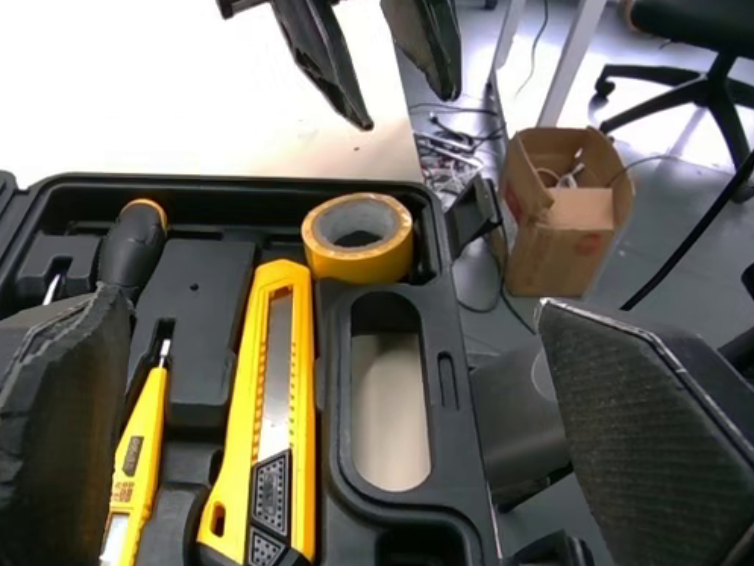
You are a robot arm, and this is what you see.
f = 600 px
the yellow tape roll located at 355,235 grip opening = 4.5 cm
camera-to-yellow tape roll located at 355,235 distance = 25.8 cm
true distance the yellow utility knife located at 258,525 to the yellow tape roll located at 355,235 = 13.4 cm
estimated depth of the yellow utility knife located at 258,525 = 18.0 cm
